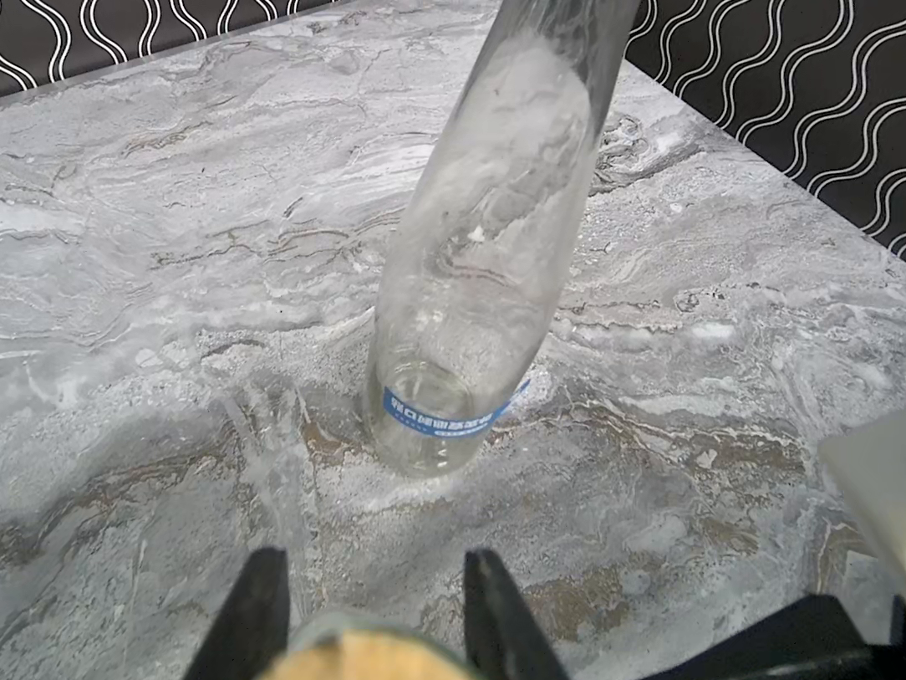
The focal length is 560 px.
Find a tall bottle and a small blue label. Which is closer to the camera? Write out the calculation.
Tall bottle: at (476, 263), depth ≈ 19.5 cm
Small blue label: at (437, 426), depth ≈ 26.3 cm
Comparison: 19.5 < 26.3
Answer: tall bottle
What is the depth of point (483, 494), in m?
0.324
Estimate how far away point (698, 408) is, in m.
0.370
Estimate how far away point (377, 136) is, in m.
0.493
